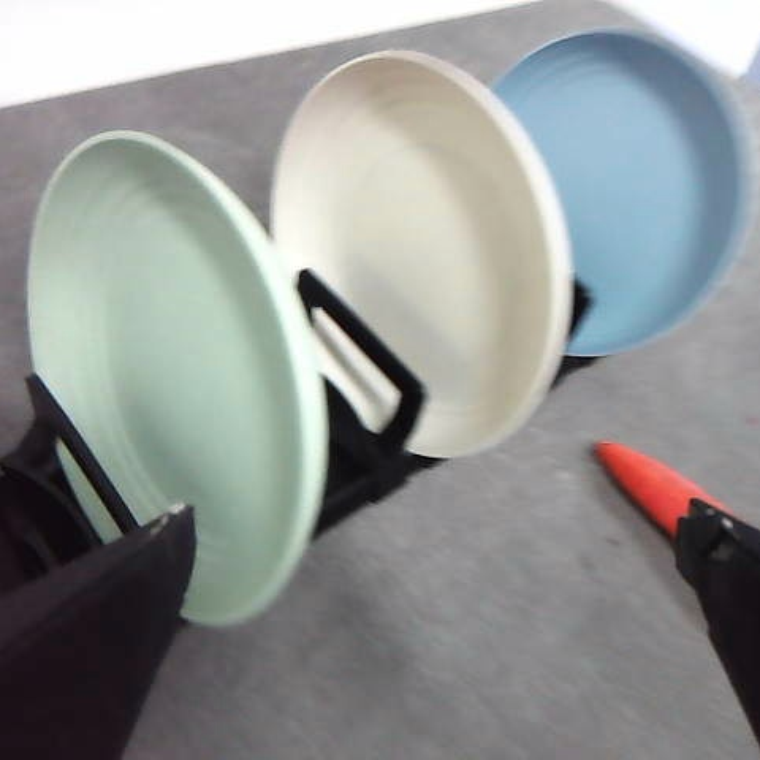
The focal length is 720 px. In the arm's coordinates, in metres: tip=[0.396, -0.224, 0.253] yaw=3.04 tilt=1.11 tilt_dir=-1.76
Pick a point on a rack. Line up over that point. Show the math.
Rack: pixel (382, 461)
Spot straight below the gripper: below the picture
Error right in the picture ≈ 0.003 m
Error up in the picture ≈ 0.166 m
Picture right, in the arm's axes = (cos(yaw), sin(yaw)) = (cos(3.04), sin(3.04)) = (-0.995, 0.101)
Picture up, in the arm's axes = (-sin(yaw), cos(yaw)) = (-0.101, -0.995)
Move = error right × picture right + error up × picture up = 0.003 × (-0.995, 0.101) + 0.166 × (-0.101, -0.995) = (-0.020, -0.165) m
New position = tip + move = (0.396, -0.224) + (-0.020, -0.165) = (0.376, -0.389) m
Length of the move = √((-0.020)² + (-0.165)²) = 0.166 m
Lined up already (within 0.02 m)? 0.166 ≥ 0.02, so no
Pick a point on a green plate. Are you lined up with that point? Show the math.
Green plate: pixel (160, 364)
Spot straight below the gripper: below the picture
Error right in the picture ≈ -0.107 m
Error up in the picture ≈ 0.164 m
Picture right, in the arm's axes = (cos(yaw), sin(yaw)) = (cos(3.04), sin(3.04)) = (-0.995, 0.101)
Picture up, in the arm's axes = (-sin(yaw), cos(yaw)) = (-0.101, -0.995)
Move = error right × picture right + error up × picture up = -0.107 × (-0.995, 0.101) + 0.164 × (-0.101, -0.995) = (0.090, -0.174) m
New position = tip + move = (0.396, -0.224) + (0.090, -0.174) = (0.486, -0.398) m
Length of the move = √(0.090² + (-0.174)²) = 0.196 m
Lined up (within 0.02 m)? 0.196 ≥ 0.02, so no
